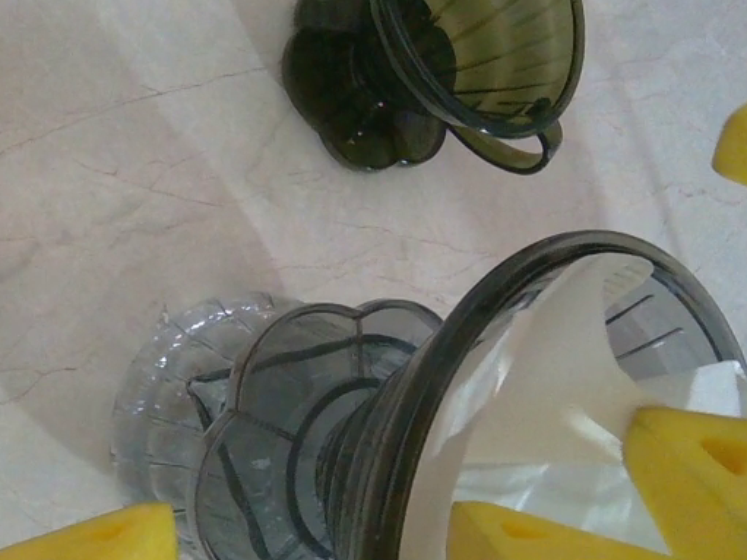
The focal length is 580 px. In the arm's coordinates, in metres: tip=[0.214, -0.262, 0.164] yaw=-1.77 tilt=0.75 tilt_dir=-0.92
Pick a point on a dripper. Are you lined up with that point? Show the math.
Dripper: at (287, 459)
Going straight down, the gripper lands at: (312, 532)
Offset right in the picture: about 0.020 m (measured parallel to the ground, though from here the point appears left of the landing spot)
Offset up in the picture: about 0.003 m
Picture right, in the arm's axes = (cos(yaw), sin(yaw)) = (cos(-1.77), sin(-1.77)) = (-0.198, -0.980)
Picture up, in the arm's axes = (-sin(yaw), cos(yaw)) = (0.980, -0.198)
Move = offset right * picture right + offset up * picture up = 0.020 * (-0.198, -0.980) + 0.003 * (0.980, -0.198) = (-0.001, -0.020) m
Target = tip + move = (0.214, -0.262) + (-0.001, -0.020) = (0.213, -0.282) m
Length of the move = sqrt((-0.001)^2 + (-0.020)^2) = 0.02002 m
Lined up (within 0.02 m)? 0.02002 >= 0.02, so no
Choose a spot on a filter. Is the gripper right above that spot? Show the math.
Filter: at (553, 380)
Going straight down, the gripper lands at: (312, 532)
Offset right in the picture: about 0.025 m
Offset up in the picture: about 0.024 m
Picture right, in the arm's axes = (cos(yaw), sin(yaw)) = (cos(-1.77), sin(-1.77)) = (-0.198, -0.980)
Picture up, in the arm's axes = (-sin(yaw), cos(yaw)) = (0.980, -0.198)
Move = offset right * picture right + offset up * picture up = 0.025 * (-0.198, -0.980) + 0.024 * (0.980, -0.198) = (0.019, -0.029) m
Target = tip + move = (0.214, -0.262) + (0.019, -0.029) = (0.233, -0.291) m
Length of the move = sqrt(0.019^2 + (-0.029)^2) = 0.035 m
Lined up (within 0.02 m)? 0.035 >= 0.02, so no
